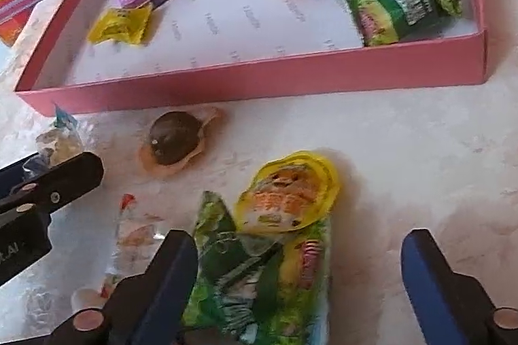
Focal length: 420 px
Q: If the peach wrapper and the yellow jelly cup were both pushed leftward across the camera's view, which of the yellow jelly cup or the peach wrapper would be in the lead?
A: the peach wrapper
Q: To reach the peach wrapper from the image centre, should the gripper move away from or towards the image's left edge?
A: towards
